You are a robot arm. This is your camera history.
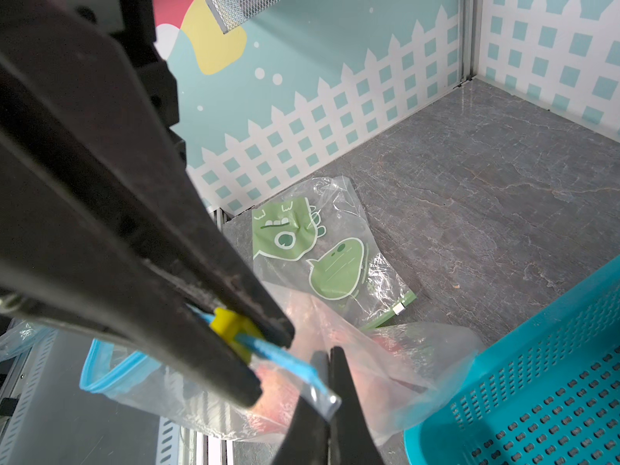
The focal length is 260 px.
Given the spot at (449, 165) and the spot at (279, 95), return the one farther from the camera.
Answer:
The spot at (279, 95).
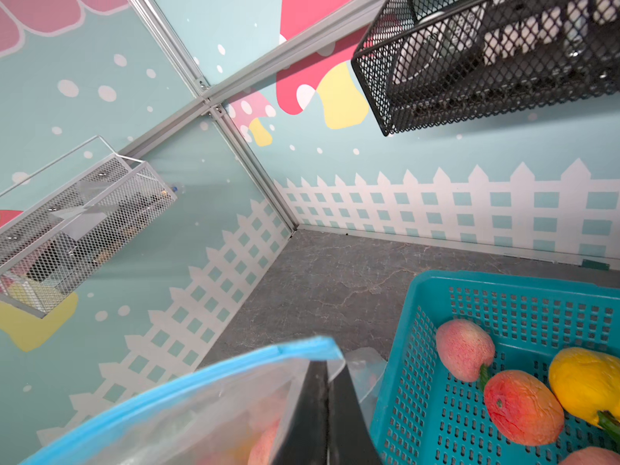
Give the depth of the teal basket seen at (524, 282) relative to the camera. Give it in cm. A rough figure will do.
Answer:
~31 centimeters.
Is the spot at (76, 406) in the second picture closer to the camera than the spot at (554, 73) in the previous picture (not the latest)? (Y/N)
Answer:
N.
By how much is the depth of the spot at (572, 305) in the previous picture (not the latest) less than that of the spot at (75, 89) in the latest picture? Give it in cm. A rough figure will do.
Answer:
29 centimeters.
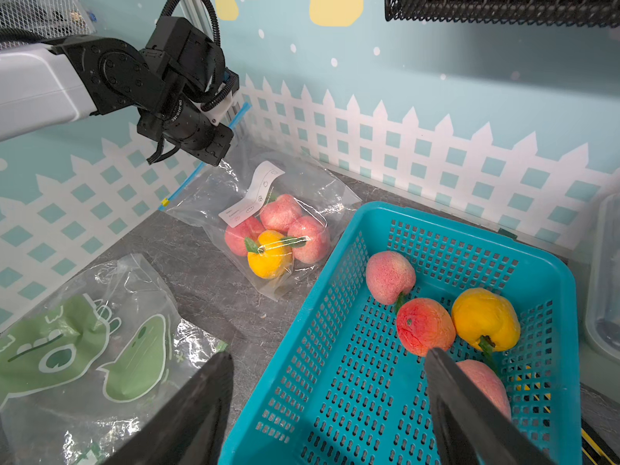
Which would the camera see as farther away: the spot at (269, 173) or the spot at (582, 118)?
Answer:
The spot at (269, 173).
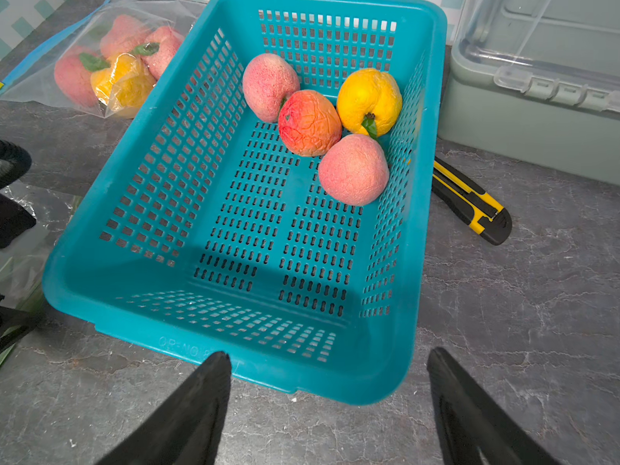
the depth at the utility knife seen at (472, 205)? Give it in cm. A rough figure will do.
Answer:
~27 centimeters.
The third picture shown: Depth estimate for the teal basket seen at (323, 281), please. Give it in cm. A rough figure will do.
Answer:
~33 centimeters.
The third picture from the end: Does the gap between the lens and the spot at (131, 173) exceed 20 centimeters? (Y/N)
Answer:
Y.
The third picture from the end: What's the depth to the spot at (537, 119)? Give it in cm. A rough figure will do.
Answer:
~33 centimeters.
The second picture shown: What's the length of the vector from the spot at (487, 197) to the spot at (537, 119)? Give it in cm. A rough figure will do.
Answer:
~14 centimeters.
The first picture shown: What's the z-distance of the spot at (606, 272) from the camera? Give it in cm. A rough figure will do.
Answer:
~22 centimeters.
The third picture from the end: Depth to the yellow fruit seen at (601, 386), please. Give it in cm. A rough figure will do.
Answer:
~25 centimeters.
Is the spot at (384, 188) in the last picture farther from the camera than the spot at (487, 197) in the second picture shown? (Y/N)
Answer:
N.
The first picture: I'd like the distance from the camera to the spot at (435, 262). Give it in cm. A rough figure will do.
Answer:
~39 centimeters.
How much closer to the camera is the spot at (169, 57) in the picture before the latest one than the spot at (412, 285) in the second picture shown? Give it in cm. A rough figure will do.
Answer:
6 centimeters.
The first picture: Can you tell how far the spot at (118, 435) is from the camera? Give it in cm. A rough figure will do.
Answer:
~45 centimeters.
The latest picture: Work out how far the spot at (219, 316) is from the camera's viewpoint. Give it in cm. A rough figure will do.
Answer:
~22 centimeters.
